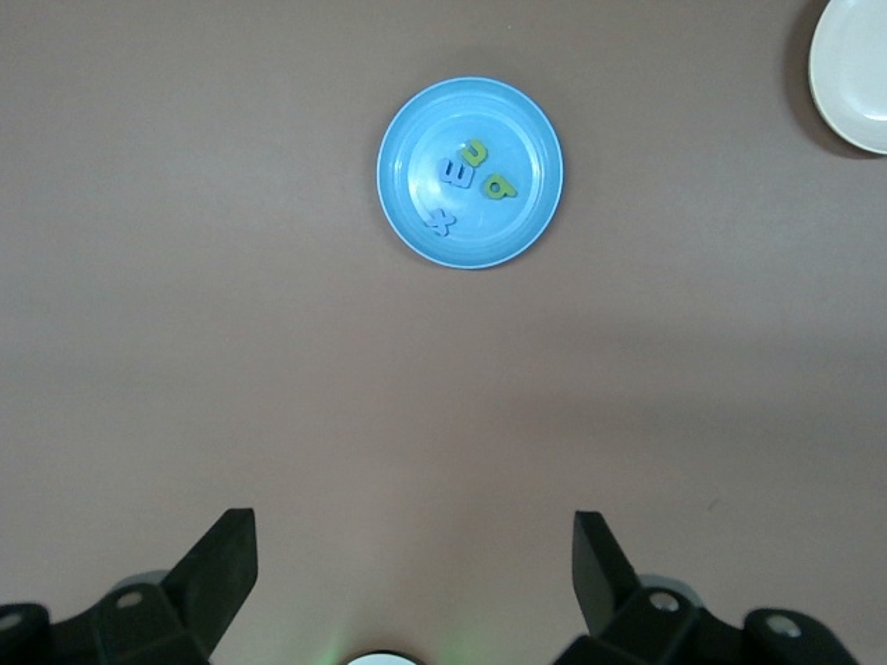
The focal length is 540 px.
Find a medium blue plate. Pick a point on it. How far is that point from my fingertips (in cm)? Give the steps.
Where the fingertips would meet: pixel (414, 541), depth ≈ 16.4 cm
Medium blue plate: pixel (527, 132), depth ≈ 57.7 cm
Forward = object depth - fingertip depth = 57.7 - 16.4 = 41.3 cm
Right of the fingertips ≈ 9.6 cm
Down from the fingertips ≈ -28.4 cm
Distance = sqrt(forward^2 + right^2 + down^2) = sqrt(41.3^2 + 9.6^2 + (-28.4)^2) = 51.0 cm
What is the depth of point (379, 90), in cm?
58.8
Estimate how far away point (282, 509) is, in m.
0.675
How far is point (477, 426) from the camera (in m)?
0.647
